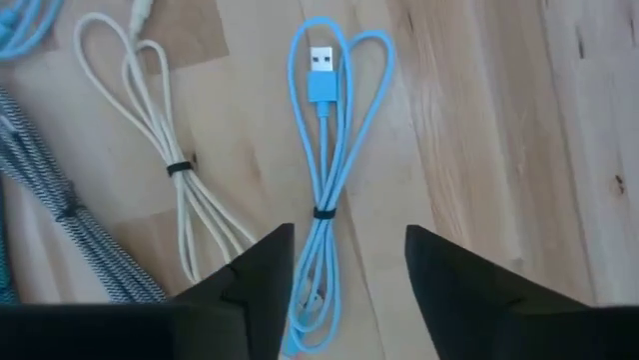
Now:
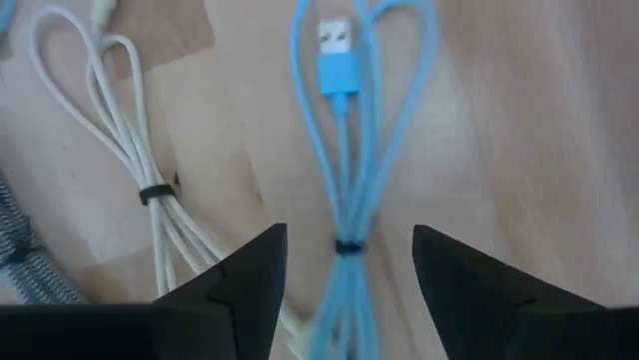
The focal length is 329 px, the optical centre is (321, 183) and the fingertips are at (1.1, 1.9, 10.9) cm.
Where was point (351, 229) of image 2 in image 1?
[325, 202]
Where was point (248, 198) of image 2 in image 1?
[249, 173]
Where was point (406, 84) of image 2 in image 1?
[371, 97]
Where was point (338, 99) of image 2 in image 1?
[322, 106]
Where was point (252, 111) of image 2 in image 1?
[255, 109]
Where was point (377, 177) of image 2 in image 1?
[346, 166]
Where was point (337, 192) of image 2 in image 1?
[318, 175]
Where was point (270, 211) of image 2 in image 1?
[267, 186]
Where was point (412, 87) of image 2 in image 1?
[375, 100]
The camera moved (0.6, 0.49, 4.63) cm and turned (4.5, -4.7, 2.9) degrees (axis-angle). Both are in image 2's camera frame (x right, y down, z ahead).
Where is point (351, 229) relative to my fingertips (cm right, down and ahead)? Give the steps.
Match in image 1: (325, 202)
Lens distortion: small
Corrected for the turn = (325, 202) rotated by (-4.5, 4.7, -2.9) degrees = (354, 227)
Parallax in x = 354 − 351 = 3 px, too small to triangulate
Estimated depth ≈ 12.7 cm
Right of the camera = (x − centre x) × depth ÷ focal length = (351 − 321) × 12.7 ÷ 329 = 1.2 cm
Down from the camera = (y − centre y) × depth ÷ focal length = (229 − 183) × 12.7 ÷ 329 = 1.8 cm
Offset = (right, down, depth) − fingertips = (1.2, 1.8, 12.7) − (1.1, 1.9, 10.9) = (0.1, -0.1, 1.8) cm
Between the fingers? no
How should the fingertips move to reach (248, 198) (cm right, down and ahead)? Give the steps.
Match in image 1: (249, 173)
Lens distortion: small
Corrected for the turn = (249, 173) rotated by (-4.5, 4.7, -2.9) degrees = (277, 202)
Parallax in x = 277 − 248 = 29 px
Pixels from centre = 277 − 321 = -44 px
Depth = (focal length × move right − pixels from centre × move ahead) ÷ parallax = (329 × 0.6 − (-44) × 4.63) ÷ 29 = (197.4 − (-203.72)) ÷ 29 = 401.12 ÷ 29 = 13.8 cm
Right of the camera = (x − centre x) × depth ÷ focal length = (248 − 321) × 13.8 ÷ 329 = -3.1 cm
Down from the camera = (y − centre y) × depth ÷ focal length = (198 − 183) × 13.8 ÷ 329 = 0.6 cm
Offset = (right, down, depth) − fingertips = (-3.1, 0.6, 13.8) − (1.1, 1.9, 10.9) = (-4.2, -1.3, 2.9) cm
Between the fingers? no
